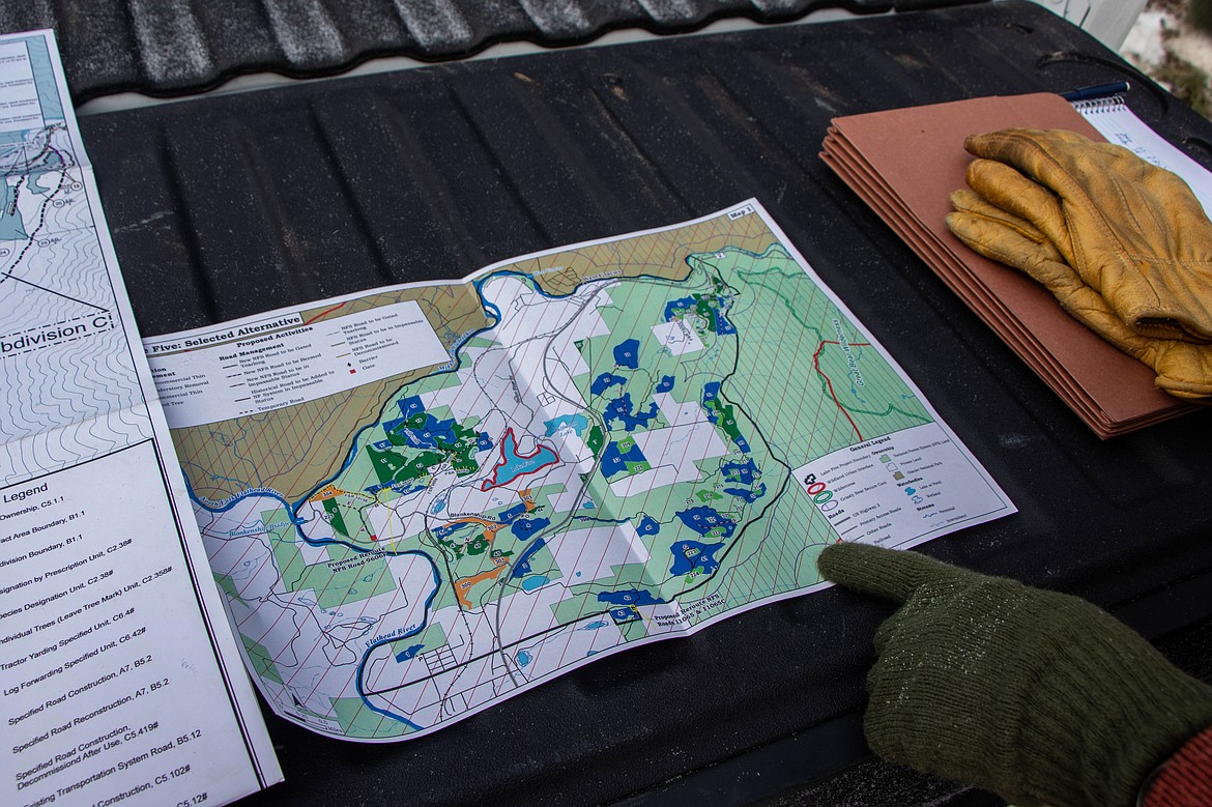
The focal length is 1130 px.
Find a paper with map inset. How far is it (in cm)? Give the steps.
Pixel: (544, 466)
Opposite edges: (205, 527), (920, 394)
Span in the image = sqrt((920 - 205)**2 + (527 - 394)**2) = 727 px
Physical span ~ 39.4 cm
Distance = focal length * physical span / span in the image = 1130 * 39.4 / 727 = 61.2 cm
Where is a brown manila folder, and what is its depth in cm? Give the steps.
Pixel: (991, 290)
Opposite edges: (883, 112), (1137, 428)
Span in the image = sqrt((1137 - 883)**2 + (428 - 112)**2) = 405 px
Physical span ~ 27.0 cm
Distance = focal length * physical span / span in the image = 1130 * 27.0 / 405 = 75.3 cm
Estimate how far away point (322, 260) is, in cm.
68.6
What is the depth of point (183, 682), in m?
0.502
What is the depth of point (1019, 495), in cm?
66.2
